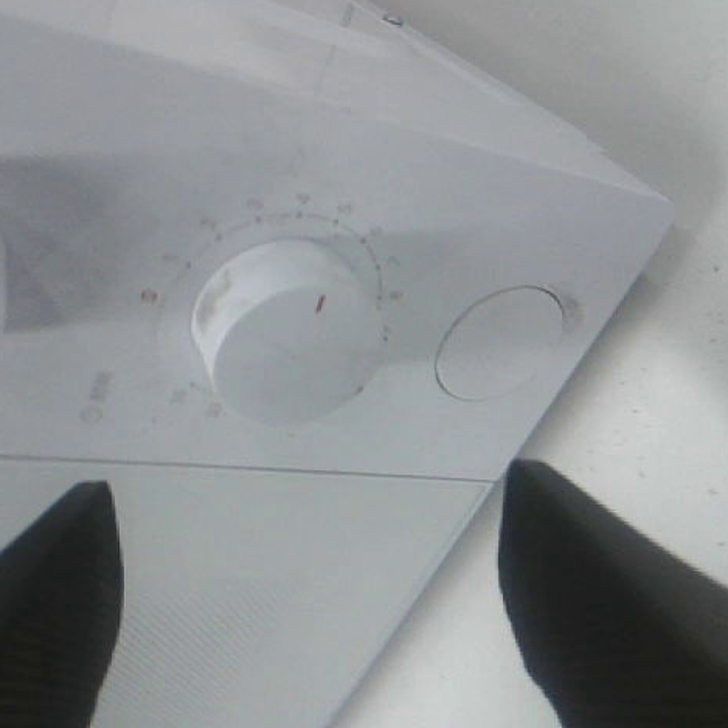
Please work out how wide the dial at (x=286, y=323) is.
1.4 inches
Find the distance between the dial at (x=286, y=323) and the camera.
5.8 inches
